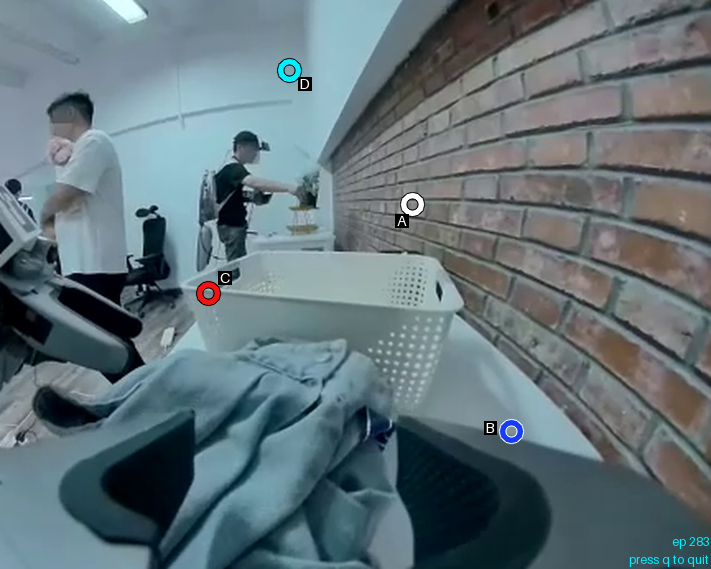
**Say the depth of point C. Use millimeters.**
265 millimetres

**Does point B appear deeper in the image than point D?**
no

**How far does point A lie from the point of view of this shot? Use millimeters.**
837 millimetres

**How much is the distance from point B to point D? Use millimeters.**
3223 millimetres

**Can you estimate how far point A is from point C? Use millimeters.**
737 millimetres

